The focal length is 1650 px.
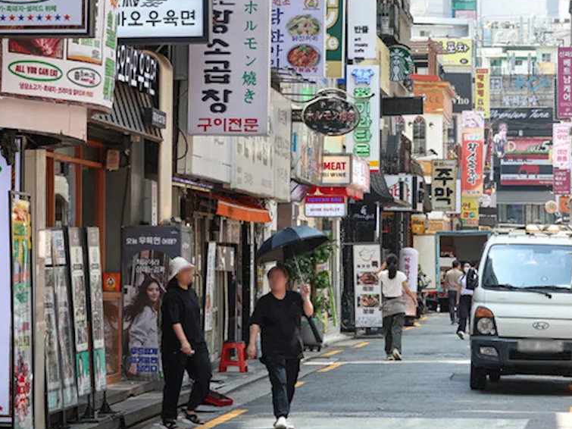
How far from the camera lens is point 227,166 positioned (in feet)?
88.9

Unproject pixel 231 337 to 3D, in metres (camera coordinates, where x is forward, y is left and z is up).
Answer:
(27.13, 0.90, -2.03)

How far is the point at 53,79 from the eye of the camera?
15046mm

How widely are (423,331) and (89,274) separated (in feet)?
86.4

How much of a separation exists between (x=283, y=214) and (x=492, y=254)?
50.3 feet

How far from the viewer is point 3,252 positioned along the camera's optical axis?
14.2m

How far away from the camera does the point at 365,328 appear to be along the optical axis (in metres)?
39.2

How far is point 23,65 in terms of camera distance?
14.7 metres

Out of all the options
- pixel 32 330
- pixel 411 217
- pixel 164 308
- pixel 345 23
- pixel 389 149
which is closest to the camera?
pixel 32 330

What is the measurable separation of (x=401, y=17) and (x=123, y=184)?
1943 inches

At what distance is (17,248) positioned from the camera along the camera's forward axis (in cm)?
1373

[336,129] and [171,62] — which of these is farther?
[336,129]

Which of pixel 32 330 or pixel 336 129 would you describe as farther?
pixel 336 129

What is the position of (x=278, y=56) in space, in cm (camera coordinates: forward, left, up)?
(2924, 13, 281)

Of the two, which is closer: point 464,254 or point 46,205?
point 46,205

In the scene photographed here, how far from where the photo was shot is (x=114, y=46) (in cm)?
1630

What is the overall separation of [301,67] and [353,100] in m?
9.39

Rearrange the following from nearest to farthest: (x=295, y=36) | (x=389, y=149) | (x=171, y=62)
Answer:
(x=171, y=62)
(x=295, y=36)
(x=389, y=149)

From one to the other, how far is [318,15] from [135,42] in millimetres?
9690

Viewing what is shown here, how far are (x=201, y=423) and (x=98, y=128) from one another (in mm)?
4561

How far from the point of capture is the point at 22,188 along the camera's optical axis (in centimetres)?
1626

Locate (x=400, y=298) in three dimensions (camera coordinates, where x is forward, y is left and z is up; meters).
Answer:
(28.16, -1.96, -1.43)

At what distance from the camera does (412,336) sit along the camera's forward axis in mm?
39792
